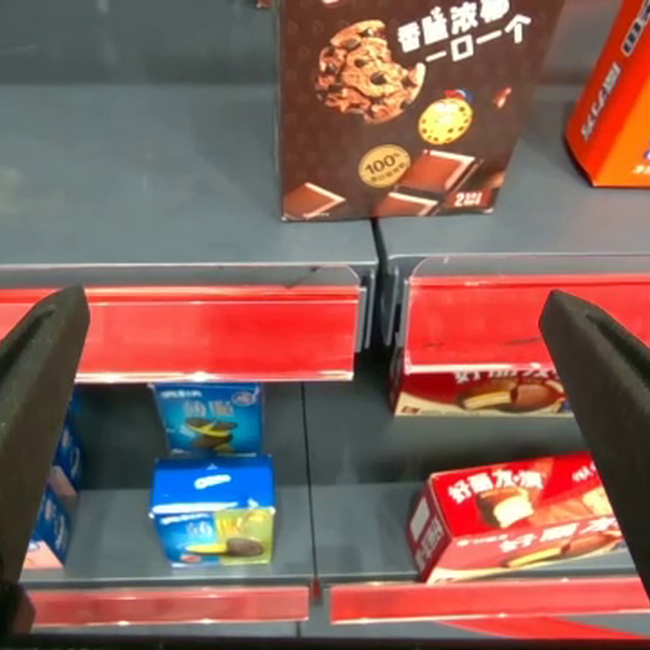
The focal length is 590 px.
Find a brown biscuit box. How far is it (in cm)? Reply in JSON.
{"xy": [410, 73], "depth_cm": 18.6}
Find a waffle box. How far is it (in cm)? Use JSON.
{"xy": [510, 515], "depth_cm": 43.6}
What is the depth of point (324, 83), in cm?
18.8
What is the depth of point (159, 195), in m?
0.24
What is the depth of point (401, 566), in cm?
50.5
